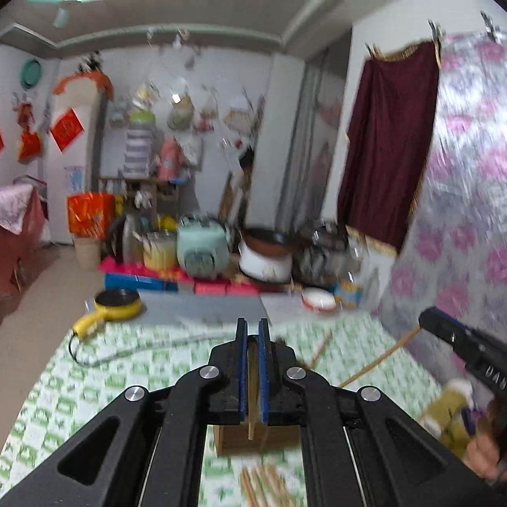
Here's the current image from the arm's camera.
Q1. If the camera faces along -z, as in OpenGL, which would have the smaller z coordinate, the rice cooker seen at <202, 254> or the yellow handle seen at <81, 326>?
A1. the rice cooker

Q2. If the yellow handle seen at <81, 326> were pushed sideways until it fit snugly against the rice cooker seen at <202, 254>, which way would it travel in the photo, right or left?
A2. right

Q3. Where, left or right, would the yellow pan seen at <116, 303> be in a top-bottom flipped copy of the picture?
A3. left

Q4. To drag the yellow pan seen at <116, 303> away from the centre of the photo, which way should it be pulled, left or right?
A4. left

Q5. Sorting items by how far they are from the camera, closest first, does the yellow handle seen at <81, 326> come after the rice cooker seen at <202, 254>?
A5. no

